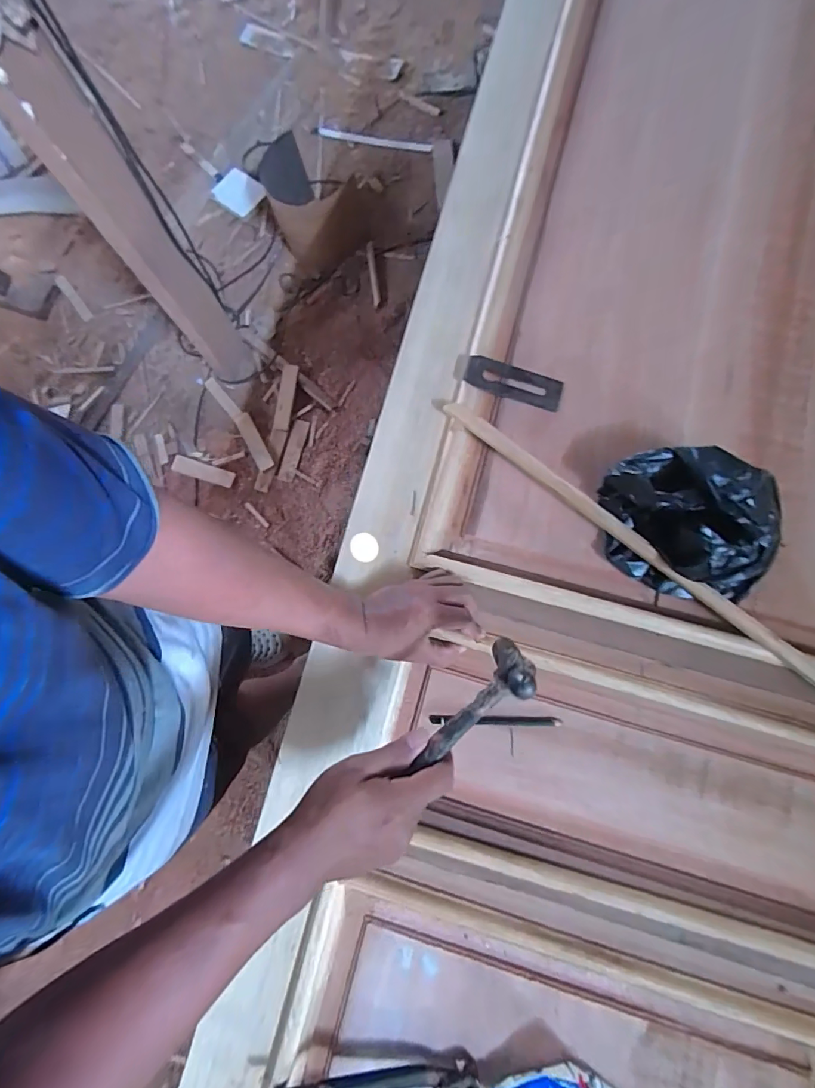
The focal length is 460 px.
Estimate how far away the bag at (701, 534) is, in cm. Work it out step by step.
Edge pixels: (598, 504), (781, 504)
Physical span across the line of sight: about 20.6 cm
Apparent span = 781 - 598 = 183 px
Depth = focal length * physical span / apparent span = 460 * 20.6 / 183 = 51.8 cm
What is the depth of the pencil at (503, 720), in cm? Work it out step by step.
Edge pixels: (428, 720), (562, 721)
Physical span across the line of sight: about 15.7 cm
Apparent span = sqrt((562 - 428)^2 + (721 - 720)^2) = 134 px
Depth = focal length * physical span / apparent span = 460 * 15.7 / 134 = 53.9 cm
